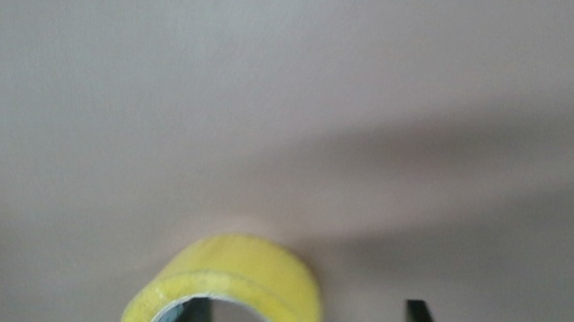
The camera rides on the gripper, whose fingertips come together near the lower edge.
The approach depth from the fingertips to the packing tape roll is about 44 mm.
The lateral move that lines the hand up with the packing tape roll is 35 mm left.
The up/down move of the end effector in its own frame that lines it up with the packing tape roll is 2 mm up.
